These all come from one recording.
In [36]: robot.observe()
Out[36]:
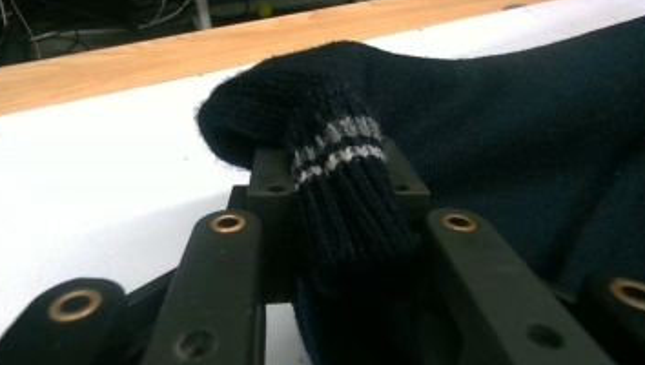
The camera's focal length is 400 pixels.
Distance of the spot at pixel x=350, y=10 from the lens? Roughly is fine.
The camera is 0.42 m from the spot at pixel x=350, y=10.

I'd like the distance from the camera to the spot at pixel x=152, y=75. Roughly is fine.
The spot at pixel x=152, y=75 sits about 0.32 m away.

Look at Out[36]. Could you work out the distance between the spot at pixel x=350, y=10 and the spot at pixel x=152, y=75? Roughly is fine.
They're about 0.22 m apart.

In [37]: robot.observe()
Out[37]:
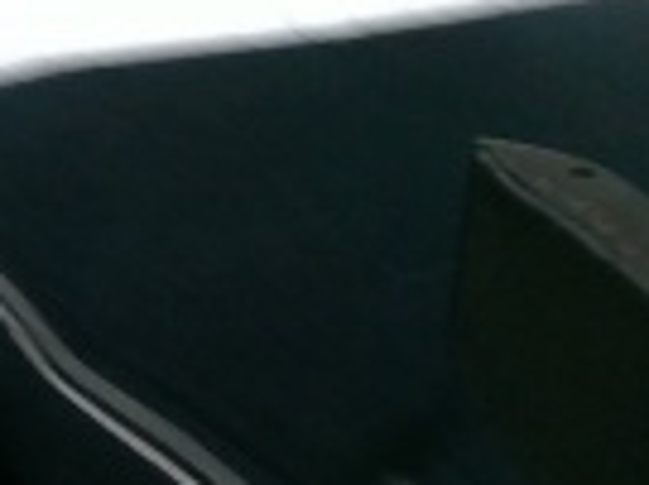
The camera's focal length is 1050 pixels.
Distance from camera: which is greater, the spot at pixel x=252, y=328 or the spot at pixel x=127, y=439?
Probably the spot at pixel x=252, y=328.

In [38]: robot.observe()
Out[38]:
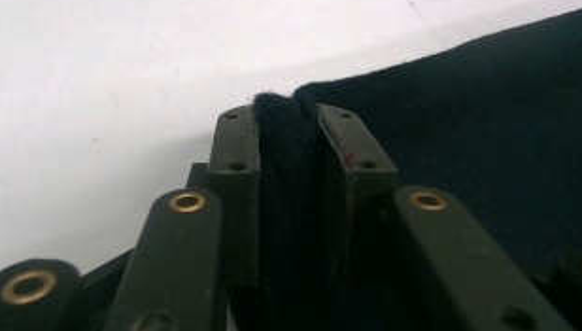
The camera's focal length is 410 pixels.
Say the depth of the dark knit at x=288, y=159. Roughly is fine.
About 0.10 m.

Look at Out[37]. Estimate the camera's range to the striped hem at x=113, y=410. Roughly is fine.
Depth: 0.16 m.

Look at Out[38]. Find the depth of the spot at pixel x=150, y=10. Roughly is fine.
0.14 m or so.

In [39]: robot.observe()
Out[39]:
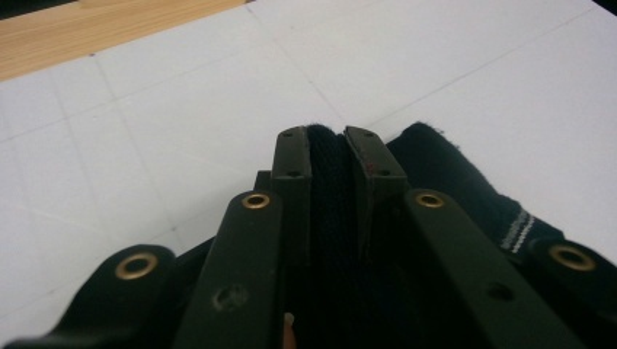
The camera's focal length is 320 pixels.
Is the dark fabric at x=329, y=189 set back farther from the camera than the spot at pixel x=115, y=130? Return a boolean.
false

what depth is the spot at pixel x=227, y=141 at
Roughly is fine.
Roughly 0.20 m from the viewpoint.

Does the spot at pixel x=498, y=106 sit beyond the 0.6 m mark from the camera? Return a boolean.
false

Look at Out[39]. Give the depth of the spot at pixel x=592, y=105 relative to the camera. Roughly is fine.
Approximately 0.23 m.

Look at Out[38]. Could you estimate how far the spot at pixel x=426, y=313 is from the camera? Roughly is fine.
Roughly 0.06 m from the viewpoint.

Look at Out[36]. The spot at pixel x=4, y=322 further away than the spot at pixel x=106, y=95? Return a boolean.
false

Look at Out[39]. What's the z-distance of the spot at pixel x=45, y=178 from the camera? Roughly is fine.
Approximately 0.18 m.

